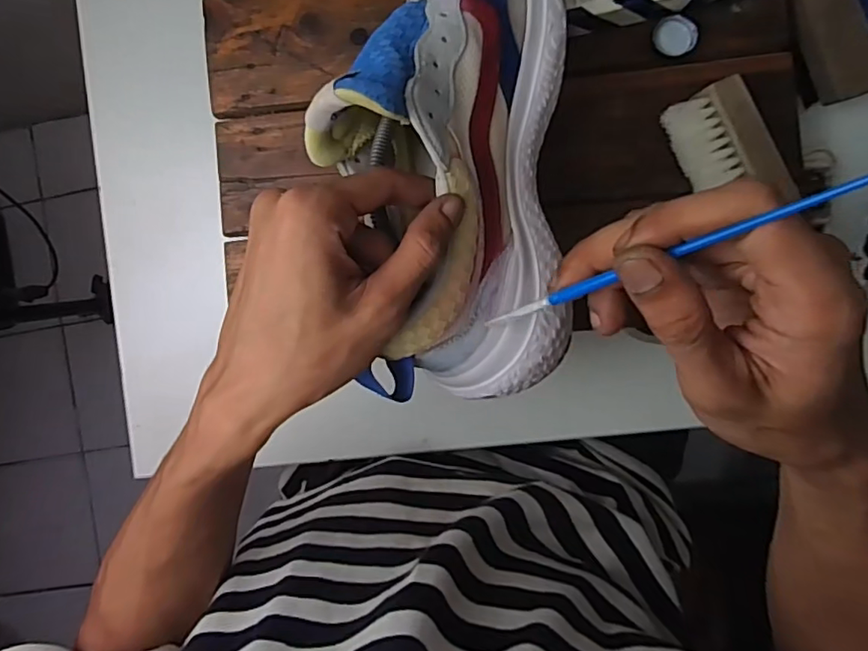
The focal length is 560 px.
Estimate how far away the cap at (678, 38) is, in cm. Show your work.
Opposite edges: (652, 35), (698, 35)
Actual span ≈ 3.2 cm
Span in the image = 698 - 652 = 46 px
Distance from the camera = focal length · actual span / span in the image = 560 · 3.2 / 46 = 39.0 cm
